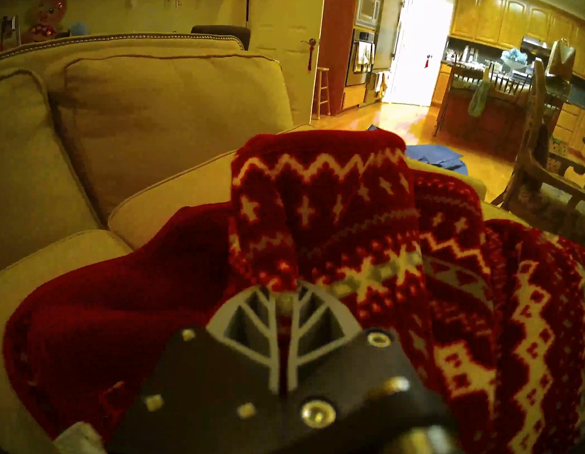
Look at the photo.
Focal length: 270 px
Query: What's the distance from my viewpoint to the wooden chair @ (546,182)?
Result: 1034 millimeters
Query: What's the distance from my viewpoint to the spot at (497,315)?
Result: 154 millimeters
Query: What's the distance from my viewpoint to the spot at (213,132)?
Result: 557 millimeters
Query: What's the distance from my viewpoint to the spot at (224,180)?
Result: 458 millimeters
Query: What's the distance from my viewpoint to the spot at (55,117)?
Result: 391 millimeters
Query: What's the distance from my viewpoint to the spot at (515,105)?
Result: 2651 millimeters
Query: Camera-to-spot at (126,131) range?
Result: 445 millimeters
